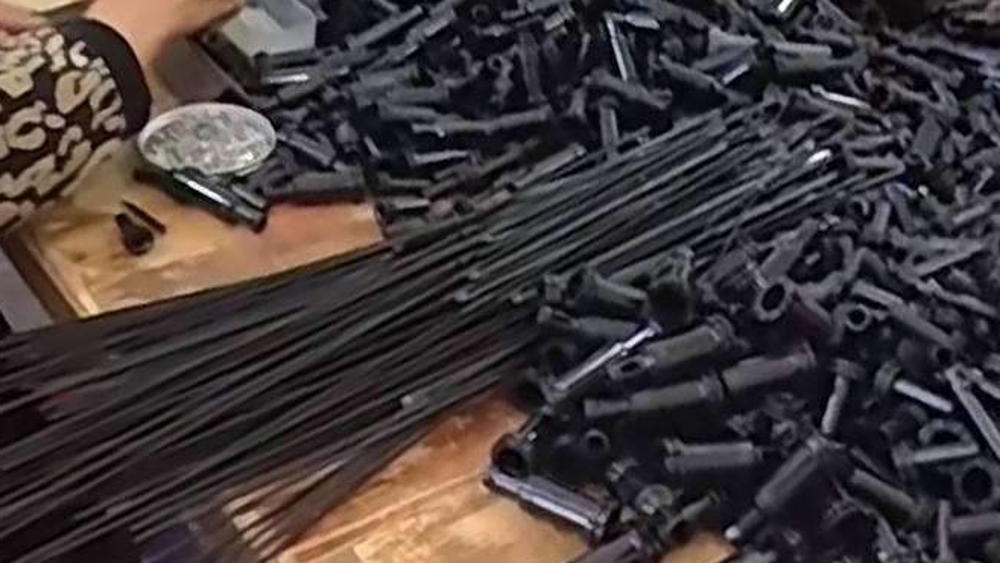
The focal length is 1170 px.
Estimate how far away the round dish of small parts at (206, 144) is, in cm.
83.3
